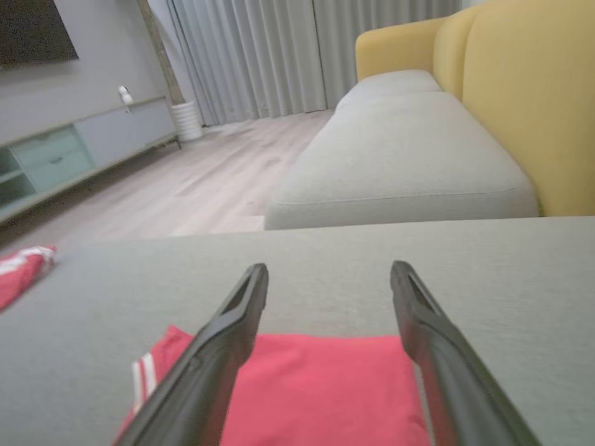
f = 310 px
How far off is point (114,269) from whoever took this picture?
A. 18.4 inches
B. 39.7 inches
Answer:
A
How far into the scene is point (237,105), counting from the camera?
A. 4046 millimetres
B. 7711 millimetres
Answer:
A
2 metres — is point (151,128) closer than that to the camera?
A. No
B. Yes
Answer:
A
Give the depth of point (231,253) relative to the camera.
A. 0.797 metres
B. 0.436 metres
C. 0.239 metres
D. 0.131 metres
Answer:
B
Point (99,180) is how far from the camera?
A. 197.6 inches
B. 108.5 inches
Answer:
B
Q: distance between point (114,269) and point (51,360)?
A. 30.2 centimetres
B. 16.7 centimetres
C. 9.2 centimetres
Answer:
B
